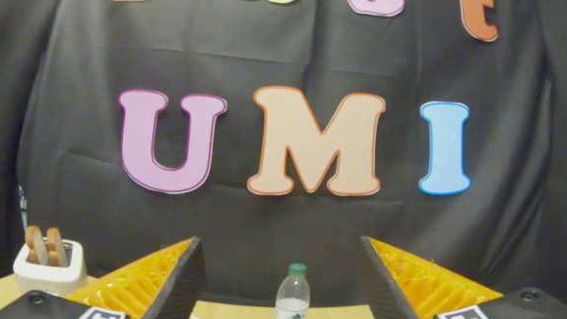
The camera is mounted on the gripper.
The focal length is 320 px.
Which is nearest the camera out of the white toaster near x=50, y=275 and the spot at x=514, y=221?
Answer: The white toaster near x=50, y=275
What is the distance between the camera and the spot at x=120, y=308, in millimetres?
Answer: Roughly 81 millimetres
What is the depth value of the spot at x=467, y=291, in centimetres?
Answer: Roughly 8.8 centimetres
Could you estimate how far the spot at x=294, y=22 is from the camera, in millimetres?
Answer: Roughly 806 millimetres
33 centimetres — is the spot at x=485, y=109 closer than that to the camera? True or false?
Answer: False
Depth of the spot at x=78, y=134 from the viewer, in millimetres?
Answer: Roughly 762 millimetres
